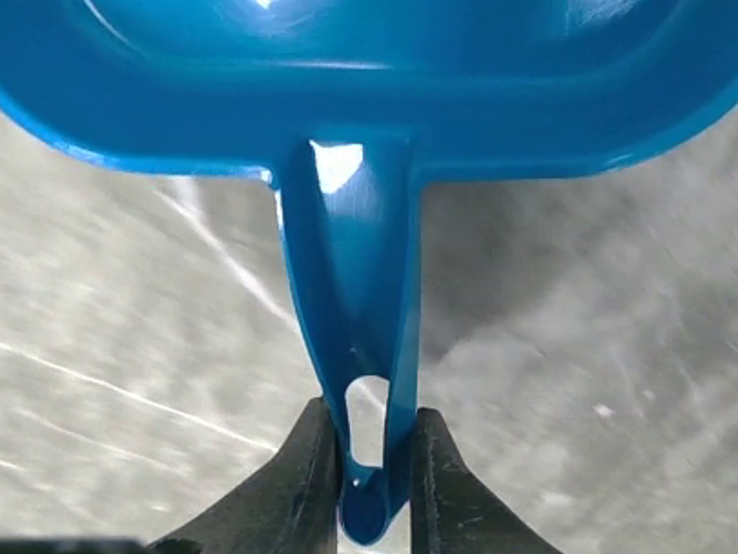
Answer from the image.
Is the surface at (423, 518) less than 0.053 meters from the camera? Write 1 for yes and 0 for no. 0
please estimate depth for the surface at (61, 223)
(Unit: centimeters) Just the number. 15.2
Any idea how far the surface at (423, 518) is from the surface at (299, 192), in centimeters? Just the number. 5.1
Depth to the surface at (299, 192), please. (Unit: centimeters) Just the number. 10.9
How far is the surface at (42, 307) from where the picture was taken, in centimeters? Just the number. 16.6
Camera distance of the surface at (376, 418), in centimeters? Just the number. 17.0
